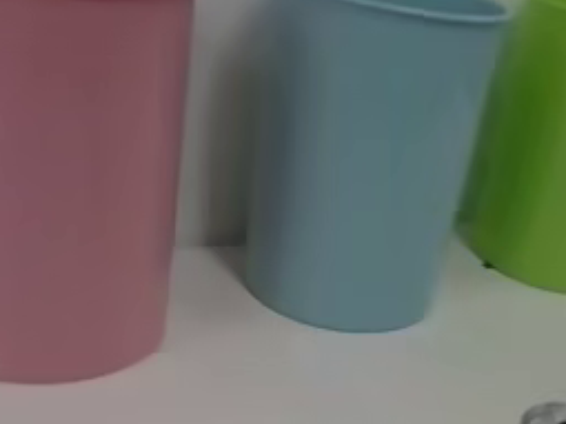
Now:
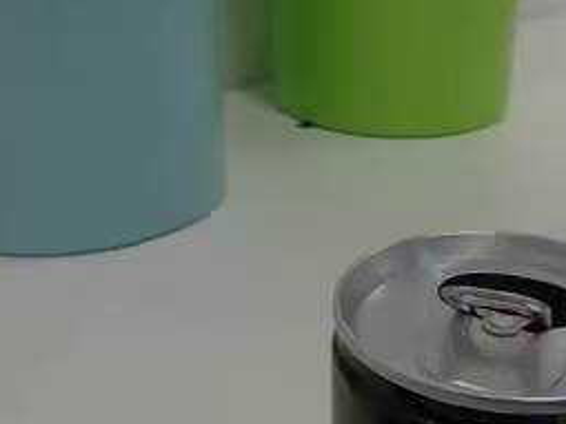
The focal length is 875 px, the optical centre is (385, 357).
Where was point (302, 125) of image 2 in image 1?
[485, 265]
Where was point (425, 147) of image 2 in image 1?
out of view
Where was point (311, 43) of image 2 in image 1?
[507, 215]
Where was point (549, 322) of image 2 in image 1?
out of view
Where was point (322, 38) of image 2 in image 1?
[515, 214]
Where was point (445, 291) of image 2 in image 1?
out of view
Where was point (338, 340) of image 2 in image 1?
out of view
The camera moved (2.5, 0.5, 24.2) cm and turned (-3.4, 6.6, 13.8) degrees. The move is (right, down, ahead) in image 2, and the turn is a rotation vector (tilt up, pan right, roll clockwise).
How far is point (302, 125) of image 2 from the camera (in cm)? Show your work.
In image 1: (485, 265)
Lens distortion: small
Corrected for the turn = (485, 265) rotated by (3.4, -6.6, -13.8) degrees = (354, 204)
Parallax in y = 204 − 125 = 79 px
Pixels from centre = 204 − 357 = -153 px
Depth = (focal length × move down − pixels from centre × move ahead) / parallax = (875 × 0.5 − (-153) × 24.2) / 79 = (437.5 − (-3702.6)) / 79 = 4140.1 / 79 = 52.4 cm
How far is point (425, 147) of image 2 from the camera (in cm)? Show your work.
In image 1: out of view, so can't triangulate
Depth by eye ≈ 50.5 cm
